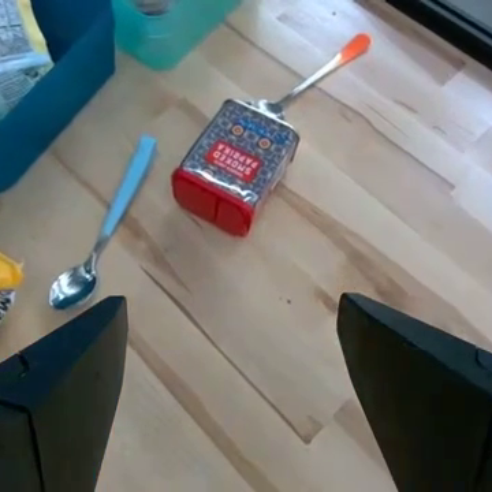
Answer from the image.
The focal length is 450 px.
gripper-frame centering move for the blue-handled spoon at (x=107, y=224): Left by 83 millimeters and down by 54 millimeters.
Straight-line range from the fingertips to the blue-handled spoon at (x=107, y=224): 255 millimeters.
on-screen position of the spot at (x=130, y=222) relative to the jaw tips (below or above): Above.
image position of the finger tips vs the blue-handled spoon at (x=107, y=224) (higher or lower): Lower.
